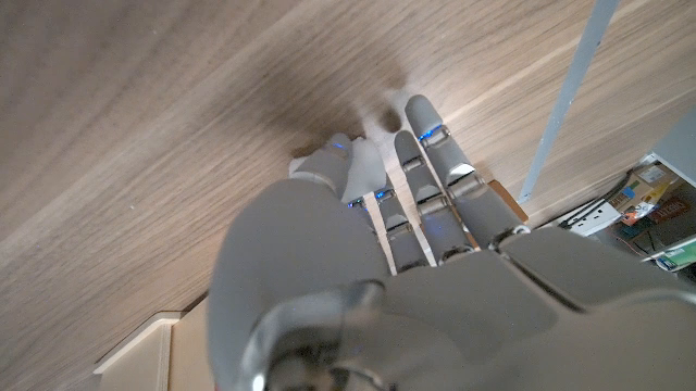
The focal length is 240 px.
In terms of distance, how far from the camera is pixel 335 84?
133mm

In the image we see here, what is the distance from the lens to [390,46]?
128mm

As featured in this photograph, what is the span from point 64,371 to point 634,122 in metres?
0.710

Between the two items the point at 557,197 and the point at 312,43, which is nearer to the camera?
the point at 312,43

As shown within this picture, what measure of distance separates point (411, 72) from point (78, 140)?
0.174 metres

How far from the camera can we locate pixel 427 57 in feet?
0.453

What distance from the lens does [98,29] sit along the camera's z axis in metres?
0.091

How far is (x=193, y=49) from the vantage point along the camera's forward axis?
0.103m

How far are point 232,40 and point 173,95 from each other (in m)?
0.038

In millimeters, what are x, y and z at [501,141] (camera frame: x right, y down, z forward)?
(139, -55, 219)

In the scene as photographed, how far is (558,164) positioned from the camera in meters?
0.289

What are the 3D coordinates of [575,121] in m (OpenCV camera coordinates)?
(0.219, -0.077, 0.233)

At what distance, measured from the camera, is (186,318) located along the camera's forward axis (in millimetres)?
255

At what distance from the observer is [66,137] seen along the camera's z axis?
0.113 m

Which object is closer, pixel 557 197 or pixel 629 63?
pixel 629 63

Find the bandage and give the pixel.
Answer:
(369, 166)

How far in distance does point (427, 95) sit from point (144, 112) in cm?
15.8

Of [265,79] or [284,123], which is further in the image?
[284,123]
